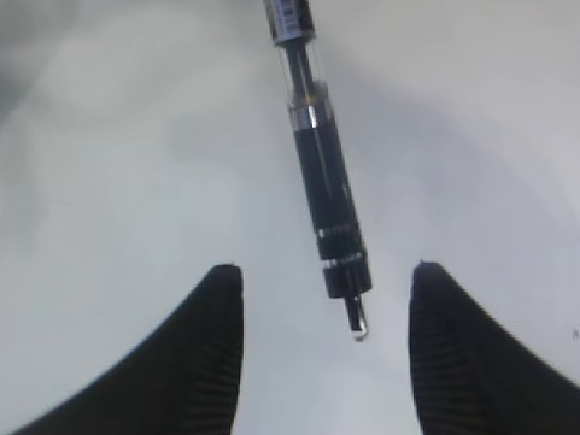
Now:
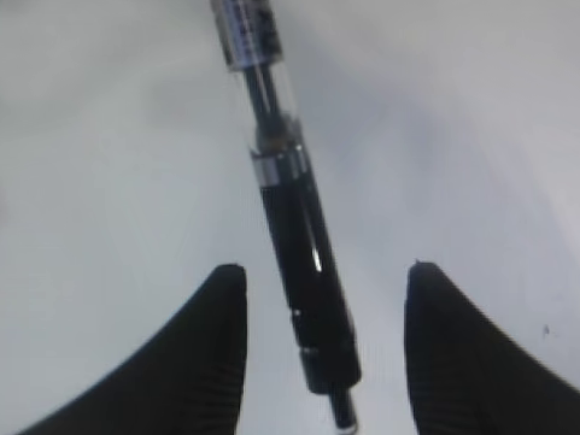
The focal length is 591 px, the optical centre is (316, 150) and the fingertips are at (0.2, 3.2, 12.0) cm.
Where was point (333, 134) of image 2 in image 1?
[362, 145]
